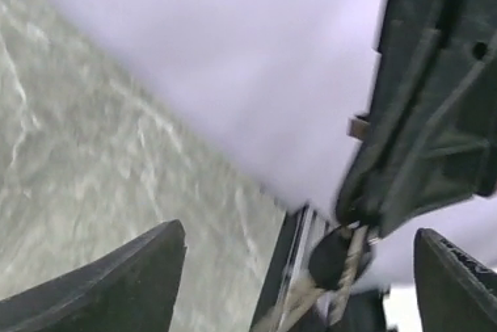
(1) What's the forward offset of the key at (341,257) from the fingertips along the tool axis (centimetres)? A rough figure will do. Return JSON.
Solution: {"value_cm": 1}
